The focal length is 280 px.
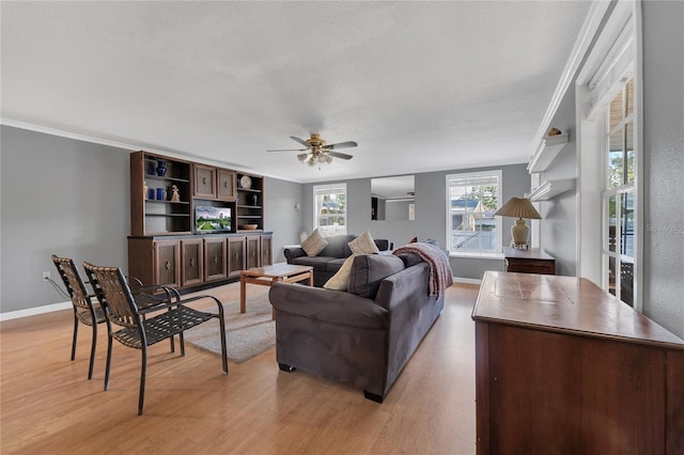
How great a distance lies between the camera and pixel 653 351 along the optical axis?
0.77 m

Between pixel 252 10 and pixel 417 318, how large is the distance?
252cm

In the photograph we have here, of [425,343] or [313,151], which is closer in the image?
[425,343]

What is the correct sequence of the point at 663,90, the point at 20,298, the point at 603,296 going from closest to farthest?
the point at 663,90
the point at 603,296
the point at 20,298

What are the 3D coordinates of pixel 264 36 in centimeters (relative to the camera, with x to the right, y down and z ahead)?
(-51, -125, 186)

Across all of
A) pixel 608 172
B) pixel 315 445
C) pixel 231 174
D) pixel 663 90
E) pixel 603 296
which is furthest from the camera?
pixel 231 174

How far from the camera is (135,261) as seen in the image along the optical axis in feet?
14.4

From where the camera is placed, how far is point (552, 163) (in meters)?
2.87

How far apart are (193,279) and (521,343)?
5038mm

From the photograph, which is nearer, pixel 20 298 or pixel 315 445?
pixel 315 445

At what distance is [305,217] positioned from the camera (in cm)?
796

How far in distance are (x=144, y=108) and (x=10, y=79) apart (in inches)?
36.8

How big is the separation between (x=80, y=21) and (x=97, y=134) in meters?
2.78

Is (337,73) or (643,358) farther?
(337,73)

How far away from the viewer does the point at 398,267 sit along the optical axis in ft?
7.45

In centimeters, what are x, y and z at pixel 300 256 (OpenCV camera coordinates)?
(-78, 56, 537)

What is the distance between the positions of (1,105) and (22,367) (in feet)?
8.72

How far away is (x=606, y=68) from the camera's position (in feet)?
5.27

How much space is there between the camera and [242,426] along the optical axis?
164cm

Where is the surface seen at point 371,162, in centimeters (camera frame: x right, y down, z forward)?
(57, -125, 549)

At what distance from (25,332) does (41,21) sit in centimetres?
313

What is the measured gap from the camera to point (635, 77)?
108 cm

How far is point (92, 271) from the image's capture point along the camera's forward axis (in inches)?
77.4
